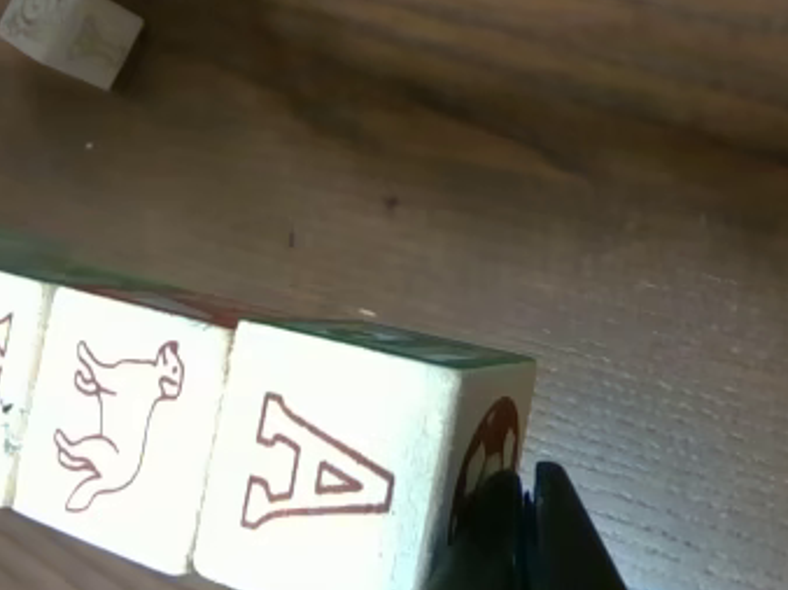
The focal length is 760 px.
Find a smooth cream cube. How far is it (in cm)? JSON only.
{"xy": [376, 411], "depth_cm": 8.0}
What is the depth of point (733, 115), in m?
0.205
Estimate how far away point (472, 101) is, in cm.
23.2
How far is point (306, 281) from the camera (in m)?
0.243
